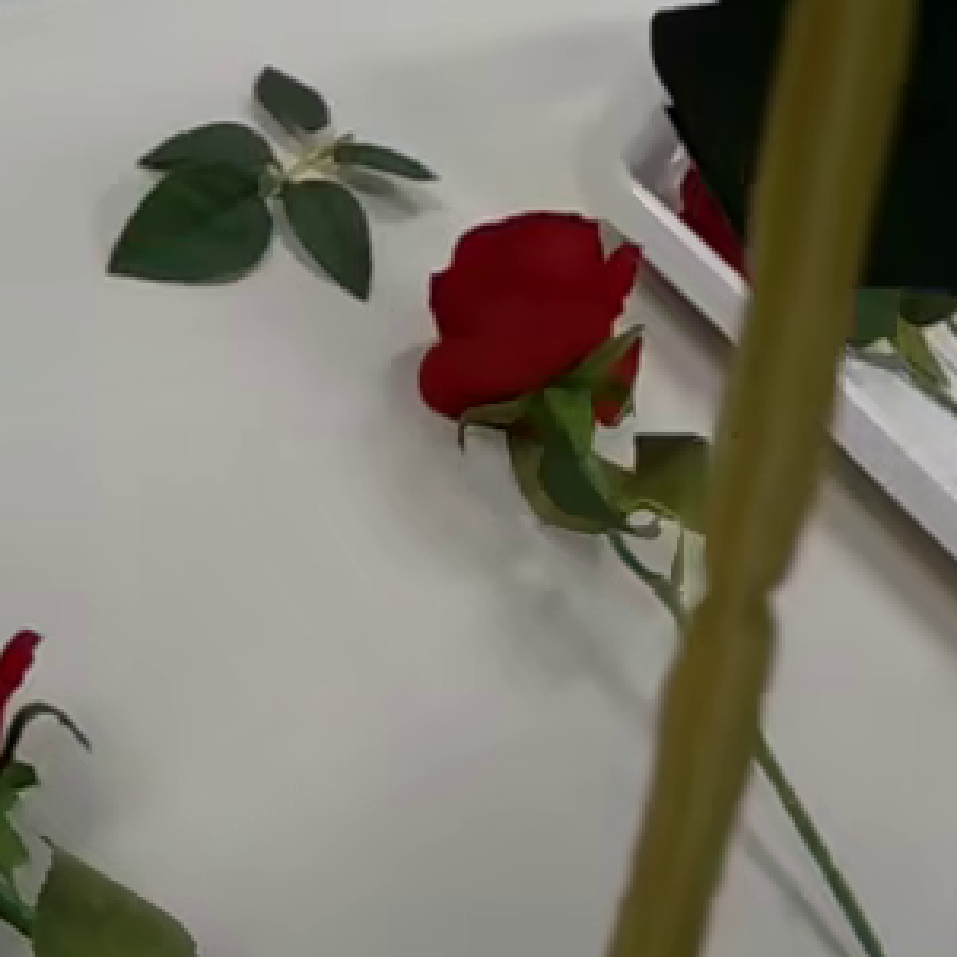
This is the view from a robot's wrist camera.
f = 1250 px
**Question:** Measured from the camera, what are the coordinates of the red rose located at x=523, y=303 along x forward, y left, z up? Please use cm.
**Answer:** (41.4, 0.4, 6.2)

